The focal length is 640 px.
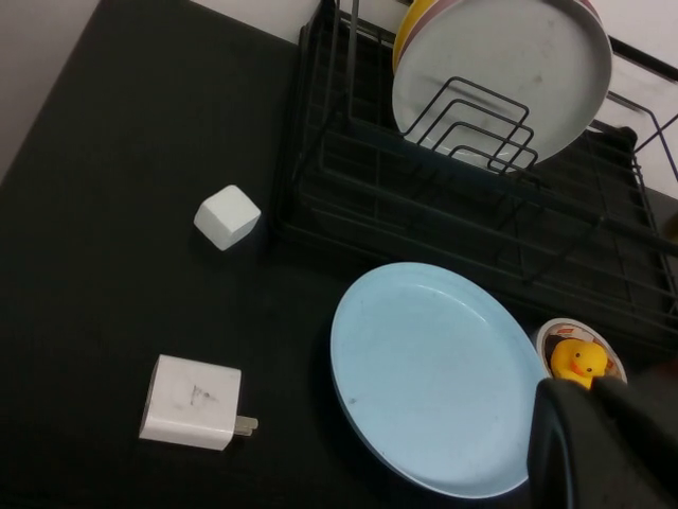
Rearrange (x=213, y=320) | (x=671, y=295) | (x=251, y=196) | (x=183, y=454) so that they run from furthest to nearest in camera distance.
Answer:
(x=671, y=295) > (x=251, y=196) > (x=213, y=320) > (x=183, y=454)

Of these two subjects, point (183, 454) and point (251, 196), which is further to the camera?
point (251, 196)

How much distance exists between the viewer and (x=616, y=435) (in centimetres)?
9.0

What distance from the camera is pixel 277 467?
421mm

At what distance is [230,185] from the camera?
0.550m

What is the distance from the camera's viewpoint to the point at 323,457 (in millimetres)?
438

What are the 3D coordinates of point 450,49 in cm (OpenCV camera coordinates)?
(10.1, -18.7, 56.1)

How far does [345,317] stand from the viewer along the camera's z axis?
1.629 ft

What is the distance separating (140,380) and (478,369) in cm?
27.0

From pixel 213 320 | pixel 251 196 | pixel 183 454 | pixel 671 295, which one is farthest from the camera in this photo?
pixel 671 295

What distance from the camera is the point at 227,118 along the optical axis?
59.8 centimetres

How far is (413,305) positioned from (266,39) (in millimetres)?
346

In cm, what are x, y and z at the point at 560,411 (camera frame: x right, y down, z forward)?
(3.4, 2.3, 9.8)

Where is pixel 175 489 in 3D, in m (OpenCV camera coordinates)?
(-0.096, 0.136, 0.388)

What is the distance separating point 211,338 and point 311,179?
0.185m

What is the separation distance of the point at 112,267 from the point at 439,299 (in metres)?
0.269

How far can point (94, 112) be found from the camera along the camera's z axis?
537 millimetres

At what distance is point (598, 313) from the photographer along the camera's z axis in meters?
0.613

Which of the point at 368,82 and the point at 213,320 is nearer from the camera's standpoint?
the point at 213,320

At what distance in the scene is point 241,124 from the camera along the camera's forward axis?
60.0cm

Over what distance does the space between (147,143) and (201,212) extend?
9.5 centimetres

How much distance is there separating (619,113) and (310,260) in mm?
497

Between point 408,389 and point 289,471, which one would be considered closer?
point 289,471
